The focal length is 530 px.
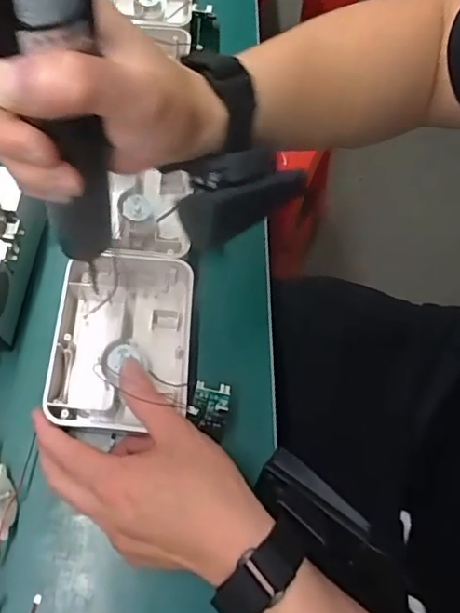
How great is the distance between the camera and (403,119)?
1.193 feet

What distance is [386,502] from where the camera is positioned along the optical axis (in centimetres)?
52.0

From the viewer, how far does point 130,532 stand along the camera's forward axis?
0.345m

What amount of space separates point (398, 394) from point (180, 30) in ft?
1.301

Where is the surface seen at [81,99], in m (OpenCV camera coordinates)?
(-0.052, -0.072, 0.171)

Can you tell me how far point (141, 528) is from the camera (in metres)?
0.342

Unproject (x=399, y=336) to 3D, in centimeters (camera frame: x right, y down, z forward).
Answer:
(14.9, 2.1, 52.4)

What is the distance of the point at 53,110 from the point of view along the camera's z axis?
169mm

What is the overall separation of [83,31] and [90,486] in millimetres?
275

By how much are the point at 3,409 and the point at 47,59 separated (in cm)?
31.6

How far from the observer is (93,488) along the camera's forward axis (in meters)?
0.347

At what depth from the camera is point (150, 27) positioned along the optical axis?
491mm

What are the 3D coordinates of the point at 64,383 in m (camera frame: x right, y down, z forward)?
(-0.127, 0.056, 0.408)

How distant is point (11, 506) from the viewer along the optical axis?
0.374 meters

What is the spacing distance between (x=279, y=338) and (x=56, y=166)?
0.342 meters

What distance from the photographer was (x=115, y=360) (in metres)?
0.390

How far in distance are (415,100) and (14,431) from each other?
0.371 metres
